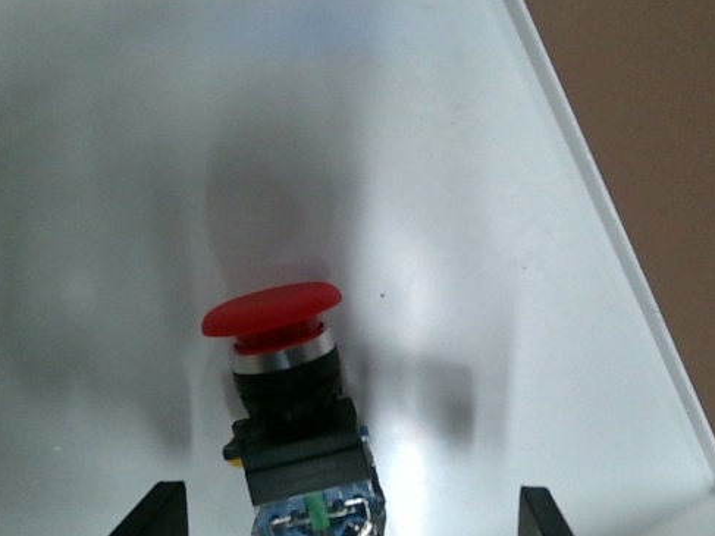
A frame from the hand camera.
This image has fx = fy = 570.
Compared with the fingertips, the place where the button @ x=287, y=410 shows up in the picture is higher.
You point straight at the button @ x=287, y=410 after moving 19 mm left and 28 mm up.
